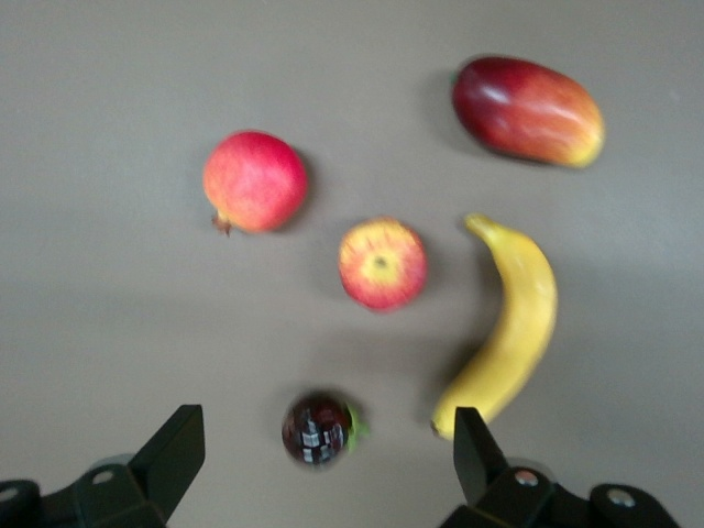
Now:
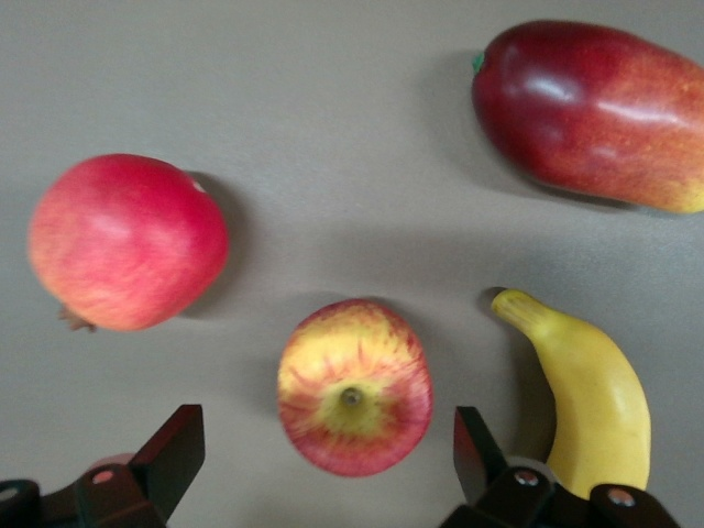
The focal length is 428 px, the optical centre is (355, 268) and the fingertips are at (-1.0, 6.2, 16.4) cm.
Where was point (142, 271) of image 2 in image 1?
[270, 193]
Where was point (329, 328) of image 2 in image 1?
[369, 224]
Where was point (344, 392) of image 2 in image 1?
[377, 259]
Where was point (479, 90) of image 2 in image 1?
[453, 95]
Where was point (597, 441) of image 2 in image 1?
[526, 301]
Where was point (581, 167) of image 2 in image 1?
[511, 139]
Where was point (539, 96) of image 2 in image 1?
[486, 98]
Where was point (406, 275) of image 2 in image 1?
[413, 206]
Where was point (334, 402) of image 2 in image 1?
[371, 264]
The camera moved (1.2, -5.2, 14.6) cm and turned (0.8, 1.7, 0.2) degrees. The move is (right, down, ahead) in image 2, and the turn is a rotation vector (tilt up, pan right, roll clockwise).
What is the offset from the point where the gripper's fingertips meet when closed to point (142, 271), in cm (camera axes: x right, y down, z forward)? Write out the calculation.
In image 1: (270, 193)
Lens distortion: small
Without the rotation = (270, 193) rotated by (-0.8, -1.7, -0.2) degrees = (257, 199)
Shift in x = 257 - 142 = 115 px
Pixels from centre = 257 - 355 = -98 px
Depth = (focal length * move right - pixels from centre * move ahead) / shift = (428 * 1.2 - (-98) * 14.6) / 115 = (513.6 - (-1430.8)) / 115 = 1944.4 / 115 = 16.9 cm
Right of the camera = (x - centre x) * depth / focal length = (142 - 355) * 16.9 / 428 = -8.4 cm
Down from the camera = (y - centre y) * depth / focal length = (271 - 268) * 16.9 / 428 = 0.1 cm
From the fingertips = (right, down, depth) - fingertips = (-8.4, 0.1, 16.9) - (-1.0, 6.2, 16.4) = (-7.4, -6.1, 0.5) cm
If I closed now, would that point be between the fingertips? no
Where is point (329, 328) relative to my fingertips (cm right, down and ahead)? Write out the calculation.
In image 1: (369, 224)
Lens distortion: small
Without the rotation = (369, 224) rotated by (-0.8, -1.7, -0.2) degrees = (356, 230)
Shift in y = 230 - 328 = -98 px
Pixels from centre = 230 - 268 = -38 px
Depth = (focal length * move down - pixels from centre * move ahead) / shift = (428 * (-5.2) - (-38) * 14.6) / (-98) = (-2225.6 - (-554.8)) / (-98) = -1670.8 / (-98) = 17.0 cm
Right of the camera = (x - centre x) * depth / focal length = (329 - 355) * 17.0 / 428 = -1.0 cm
Down from the camera = (y - centre y) * depth / focal length = (328 - 268) * 17.0 / 428 = 2.4 cm
From the fingertips = (right, down, depth) - fingertips = (-1.0, 2.4, 17.0) - (-1.0, 6.2, 16.4) = (0.0, -3.8, 0.6) cm
If I closed now, would that point be between the fingertips? no
